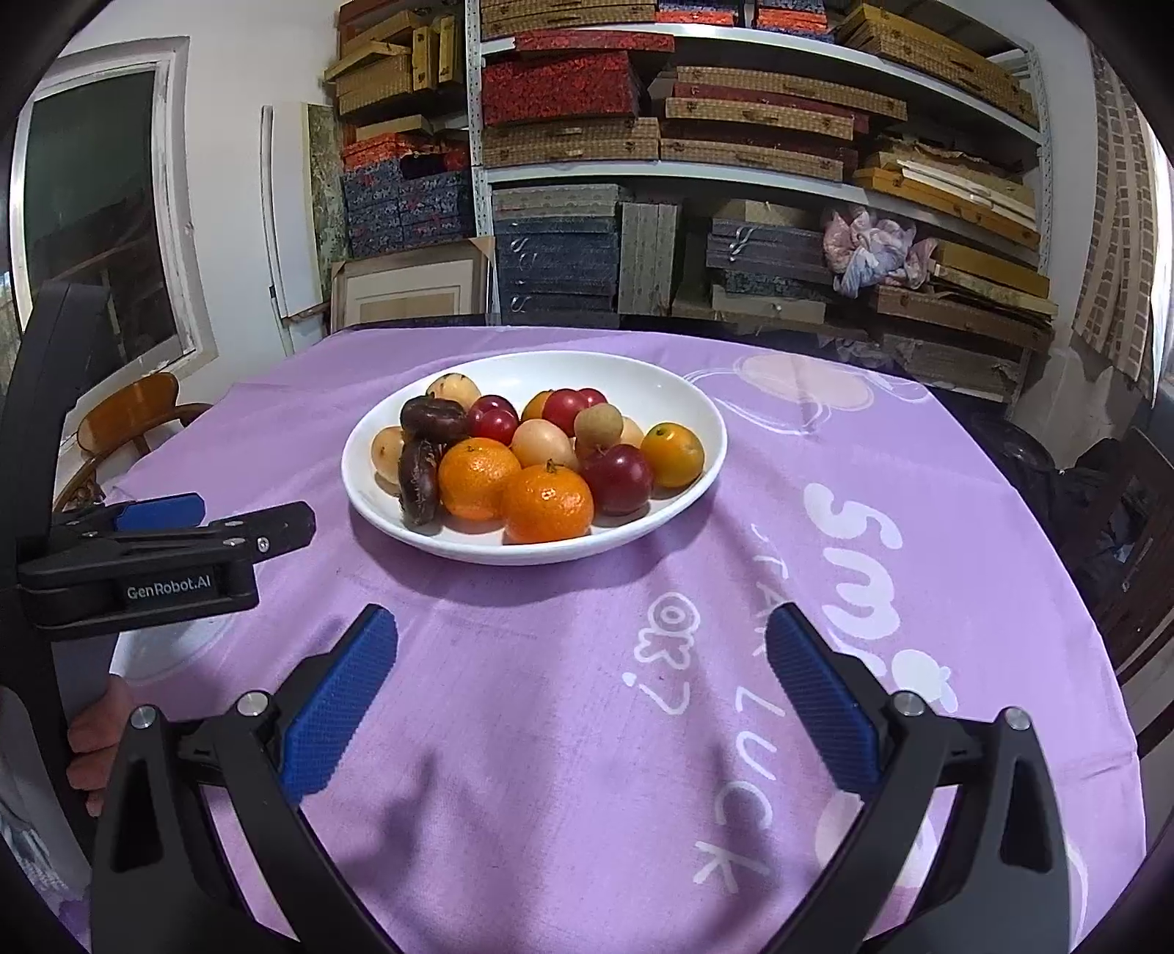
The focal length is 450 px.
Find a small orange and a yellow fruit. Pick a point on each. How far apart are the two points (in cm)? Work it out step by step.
Small orange: pixel (475, 472), depth: about 23.3 cm
Yellow fruit: pixel (674, 452), depth: about 24.8 cm
Gap across the image: about 10.8 cm
Depth gap = 24.8 - 23.3 = 1.5 cm
Total distance = sqrt(gap across the image^2 + depth gap^2) = sqrt(10.8^2 + 1.5^2) = 10.9 cm
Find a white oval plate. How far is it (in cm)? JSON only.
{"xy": [646, 392], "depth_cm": 35.4}
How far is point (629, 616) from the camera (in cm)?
20.7
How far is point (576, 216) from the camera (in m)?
1.179
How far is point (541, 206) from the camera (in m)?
1.184
